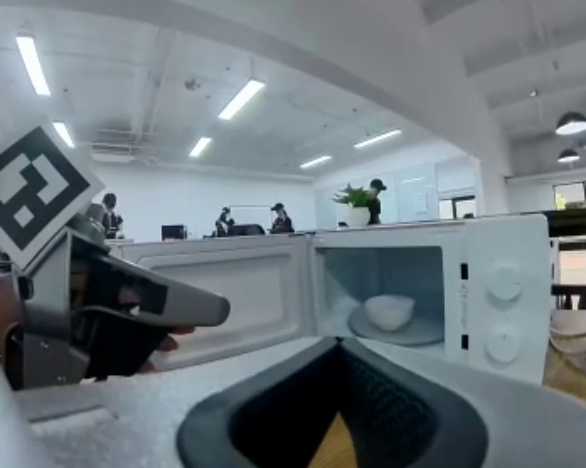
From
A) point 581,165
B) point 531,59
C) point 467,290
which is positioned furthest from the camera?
point 581,165

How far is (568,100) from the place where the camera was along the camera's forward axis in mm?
2581

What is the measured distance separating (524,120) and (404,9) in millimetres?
3785

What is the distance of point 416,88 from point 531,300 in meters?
2.743

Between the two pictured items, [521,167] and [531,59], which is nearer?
[531,59]

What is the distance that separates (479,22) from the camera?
211.7cm

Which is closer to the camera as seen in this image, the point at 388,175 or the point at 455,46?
the point at 455,46

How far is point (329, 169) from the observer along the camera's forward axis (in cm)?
569.4

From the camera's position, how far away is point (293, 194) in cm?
591.1

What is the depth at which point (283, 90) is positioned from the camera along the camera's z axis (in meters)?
3.868

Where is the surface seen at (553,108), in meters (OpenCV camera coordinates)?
(4.885, -2.415, 2.955)

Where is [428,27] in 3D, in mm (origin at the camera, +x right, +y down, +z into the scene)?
(1657, -2726, 2410)

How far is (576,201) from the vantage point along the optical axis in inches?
125.95

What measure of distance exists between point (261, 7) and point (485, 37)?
3351mm

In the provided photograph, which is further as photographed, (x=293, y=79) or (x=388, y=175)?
(x=388, y=175)

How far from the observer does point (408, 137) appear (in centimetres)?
460.2

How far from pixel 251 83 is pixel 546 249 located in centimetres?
332.6

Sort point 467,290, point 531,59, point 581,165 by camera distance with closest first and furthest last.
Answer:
1. point 467,290
2. point 531,59
3. point 581,165

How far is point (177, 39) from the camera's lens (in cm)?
266.8

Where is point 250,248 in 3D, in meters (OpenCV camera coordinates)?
(-0.081, 0.027, 0.485)

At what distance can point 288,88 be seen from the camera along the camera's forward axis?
381.0 centimetres

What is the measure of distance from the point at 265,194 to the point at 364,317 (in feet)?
18.538

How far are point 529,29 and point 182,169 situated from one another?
23.206 feet
